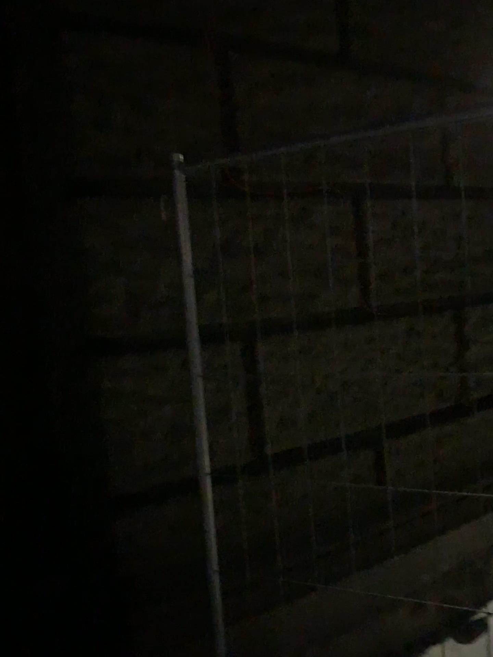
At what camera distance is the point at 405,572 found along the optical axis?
92.2 inches

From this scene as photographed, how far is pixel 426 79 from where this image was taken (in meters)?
2.50

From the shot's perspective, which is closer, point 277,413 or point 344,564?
point 277,413

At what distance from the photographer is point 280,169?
81.4 inches

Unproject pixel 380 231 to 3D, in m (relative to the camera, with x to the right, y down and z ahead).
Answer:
(0.57, -0.38, 2.32)

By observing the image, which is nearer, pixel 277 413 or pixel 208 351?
pixel 208 351

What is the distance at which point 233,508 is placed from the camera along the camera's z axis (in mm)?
1981

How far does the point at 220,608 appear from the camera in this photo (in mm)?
1938

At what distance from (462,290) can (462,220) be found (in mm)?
330

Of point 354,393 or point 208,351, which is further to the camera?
point 354,393

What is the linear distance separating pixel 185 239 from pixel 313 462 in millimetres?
1083

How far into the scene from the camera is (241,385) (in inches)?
78.5

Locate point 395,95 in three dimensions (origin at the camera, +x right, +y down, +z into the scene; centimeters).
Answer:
(65, -99, 238)

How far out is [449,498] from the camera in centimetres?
256

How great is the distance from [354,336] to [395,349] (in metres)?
0.24

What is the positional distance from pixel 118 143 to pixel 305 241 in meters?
0.78

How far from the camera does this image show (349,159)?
2234 mm

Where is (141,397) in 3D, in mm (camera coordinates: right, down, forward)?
(-341, 251, 1795)

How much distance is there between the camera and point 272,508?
2.06 metres

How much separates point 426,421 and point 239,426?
100 centimetres

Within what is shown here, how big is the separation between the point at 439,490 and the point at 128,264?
178 cm

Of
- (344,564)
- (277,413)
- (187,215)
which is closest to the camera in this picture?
(187,215)

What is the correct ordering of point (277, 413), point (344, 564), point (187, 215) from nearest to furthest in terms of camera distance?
point (187, 215), point (277, 413), point (344, 564)
